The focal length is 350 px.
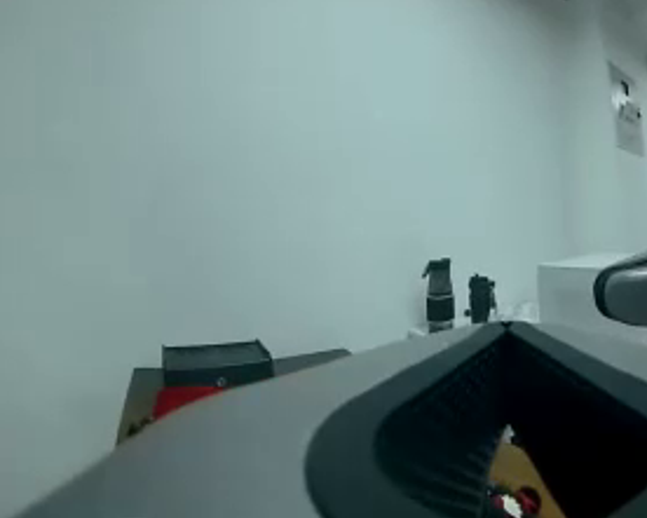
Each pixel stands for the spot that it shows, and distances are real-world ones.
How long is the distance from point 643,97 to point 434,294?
2.141 meters

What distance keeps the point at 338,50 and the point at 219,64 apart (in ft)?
1.248

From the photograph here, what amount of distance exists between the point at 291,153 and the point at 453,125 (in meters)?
0.642

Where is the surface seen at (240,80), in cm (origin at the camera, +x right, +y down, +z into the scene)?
(-26.3, -47.6, 97.8)

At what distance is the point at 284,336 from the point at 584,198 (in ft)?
5.272

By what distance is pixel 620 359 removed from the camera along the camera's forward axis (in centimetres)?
7.0

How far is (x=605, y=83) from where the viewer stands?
1327mm

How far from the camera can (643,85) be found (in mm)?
1534

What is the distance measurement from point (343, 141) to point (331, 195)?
0.174 meters

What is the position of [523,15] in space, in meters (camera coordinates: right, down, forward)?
(0.957, -1.278, 1.349)

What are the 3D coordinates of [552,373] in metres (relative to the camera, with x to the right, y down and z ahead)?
(0.056, 0.034, 0.082)

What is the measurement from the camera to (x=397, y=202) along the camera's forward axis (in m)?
1.180

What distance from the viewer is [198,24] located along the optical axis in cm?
91.4

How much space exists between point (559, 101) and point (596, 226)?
748mm

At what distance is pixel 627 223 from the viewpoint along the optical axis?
4.691 feet

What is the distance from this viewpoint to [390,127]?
114.8 cm

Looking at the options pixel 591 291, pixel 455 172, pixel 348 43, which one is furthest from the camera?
pixel 455 172

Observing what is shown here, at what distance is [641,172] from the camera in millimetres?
1503

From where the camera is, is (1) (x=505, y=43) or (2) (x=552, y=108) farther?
(2) (x=552, y=108)

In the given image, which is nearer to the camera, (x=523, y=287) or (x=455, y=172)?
(x=455, y=172)

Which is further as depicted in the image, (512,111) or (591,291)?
(512,111)

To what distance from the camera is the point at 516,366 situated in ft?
0.321

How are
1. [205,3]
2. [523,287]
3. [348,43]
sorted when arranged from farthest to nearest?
[523,287] → [348,43] → [205,3]
